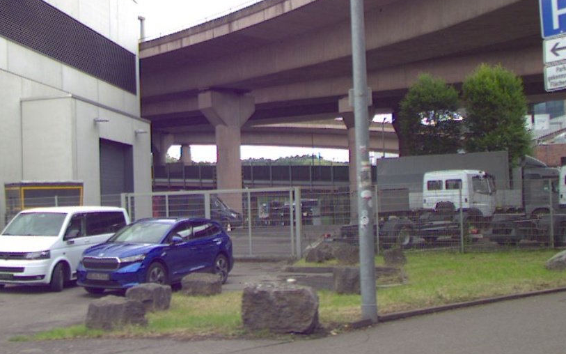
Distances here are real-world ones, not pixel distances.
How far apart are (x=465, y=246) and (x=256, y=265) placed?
6.37 metres

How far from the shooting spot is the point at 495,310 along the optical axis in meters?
8.77

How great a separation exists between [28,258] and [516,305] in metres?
10.0

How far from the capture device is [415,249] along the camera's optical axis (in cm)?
2259

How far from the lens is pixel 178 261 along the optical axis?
587 inches

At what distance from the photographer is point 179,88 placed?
56492 mm

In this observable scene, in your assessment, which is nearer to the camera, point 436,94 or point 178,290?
point 178,290

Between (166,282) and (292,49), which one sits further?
(292,49)

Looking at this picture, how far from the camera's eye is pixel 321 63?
45121mm

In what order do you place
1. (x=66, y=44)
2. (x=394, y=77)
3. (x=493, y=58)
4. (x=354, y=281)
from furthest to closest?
1. (x=394, y=77)
2. (x=493, y=58)
3. (x=66, y=44)
4. (x=354, y=281)

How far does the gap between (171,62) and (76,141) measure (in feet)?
79.3

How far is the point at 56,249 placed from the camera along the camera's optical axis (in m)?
15.0

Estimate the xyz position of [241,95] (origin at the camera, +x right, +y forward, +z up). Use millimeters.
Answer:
(-3438, 56196, 6320)

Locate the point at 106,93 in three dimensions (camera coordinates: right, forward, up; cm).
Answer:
(-1138, 4345, 523)

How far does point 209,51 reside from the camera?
169 ft

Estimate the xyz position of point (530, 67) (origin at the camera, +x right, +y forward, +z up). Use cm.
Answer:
(2000, 6128, 860)

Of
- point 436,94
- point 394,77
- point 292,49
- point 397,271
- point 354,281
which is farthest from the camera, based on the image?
point 394,77

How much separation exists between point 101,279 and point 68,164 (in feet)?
63.1

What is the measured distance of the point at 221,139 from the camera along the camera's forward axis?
181 feet

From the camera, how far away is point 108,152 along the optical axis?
1489 inches

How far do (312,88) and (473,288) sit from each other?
61644mm

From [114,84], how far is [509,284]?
3767 cm

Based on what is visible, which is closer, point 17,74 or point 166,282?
point 166,282
